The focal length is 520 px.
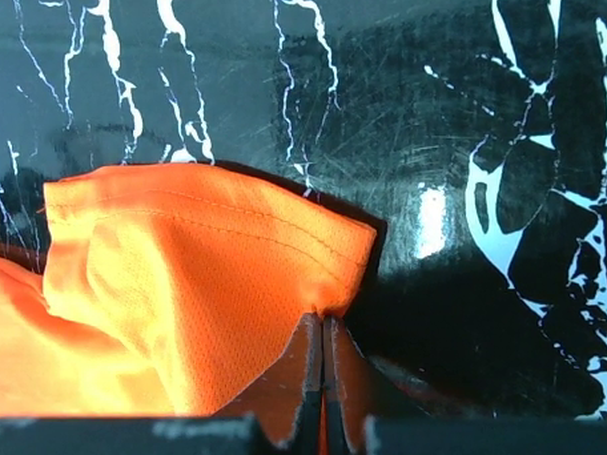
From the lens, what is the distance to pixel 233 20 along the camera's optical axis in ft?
0.485

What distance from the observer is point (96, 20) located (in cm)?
18.6

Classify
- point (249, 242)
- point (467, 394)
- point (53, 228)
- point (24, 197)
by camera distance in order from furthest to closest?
1. point (24, 197)
2. point (53, 228)
3. point (249, 242)
4. point (467, 394)

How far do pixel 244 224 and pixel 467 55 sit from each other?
0.080 metres

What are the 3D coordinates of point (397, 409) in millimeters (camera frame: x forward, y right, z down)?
(80, 15, 29)

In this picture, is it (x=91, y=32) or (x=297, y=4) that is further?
(x=91, y=32)

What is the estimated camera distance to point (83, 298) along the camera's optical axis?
206 millimetres

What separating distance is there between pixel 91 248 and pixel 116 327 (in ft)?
0.102

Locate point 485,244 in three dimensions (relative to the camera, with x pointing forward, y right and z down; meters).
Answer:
(0.117, 0.041, 0.004)

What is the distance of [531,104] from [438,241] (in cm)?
3.7

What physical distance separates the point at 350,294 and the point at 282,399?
6.0 centimetres

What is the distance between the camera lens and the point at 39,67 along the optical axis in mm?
217

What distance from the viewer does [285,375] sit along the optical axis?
3.81 inches

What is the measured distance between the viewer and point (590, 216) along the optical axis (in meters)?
0.102

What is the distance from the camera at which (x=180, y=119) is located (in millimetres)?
172

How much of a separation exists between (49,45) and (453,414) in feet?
0.645

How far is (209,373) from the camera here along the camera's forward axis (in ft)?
0.512

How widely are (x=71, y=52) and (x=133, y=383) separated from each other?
0.133 m

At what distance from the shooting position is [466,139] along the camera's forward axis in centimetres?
11.4

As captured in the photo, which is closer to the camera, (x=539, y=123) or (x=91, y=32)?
(x=539, y=123)

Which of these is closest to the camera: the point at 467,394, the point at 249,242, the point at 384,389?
the point at 384,389

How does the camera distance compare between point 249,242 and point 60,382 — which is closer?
point 249,242

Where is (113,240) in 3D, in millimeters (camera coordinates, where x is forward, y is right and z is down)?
(187, -67, 5)
